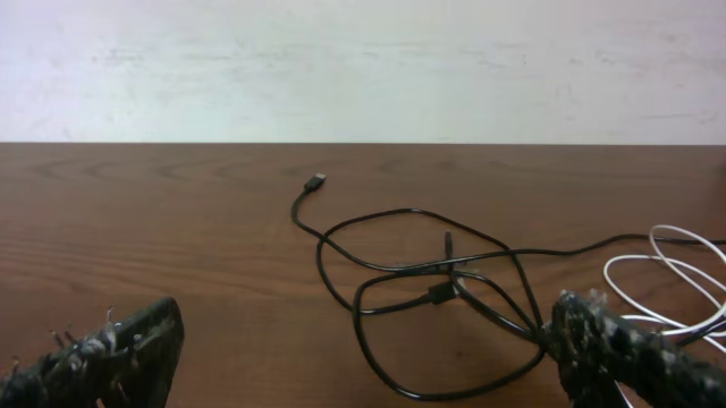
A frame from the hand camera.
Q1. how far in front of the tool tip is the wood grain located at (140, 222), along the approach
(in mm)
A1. 306mm

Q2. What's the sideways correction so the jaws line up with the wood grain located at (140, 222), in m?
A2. 0.259m left

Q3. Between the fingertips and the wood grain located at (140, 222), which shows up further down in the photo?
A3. the fingertips

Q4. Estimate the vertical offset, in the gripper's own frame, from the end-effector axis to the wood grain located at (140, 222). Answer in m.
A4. 0.129m down

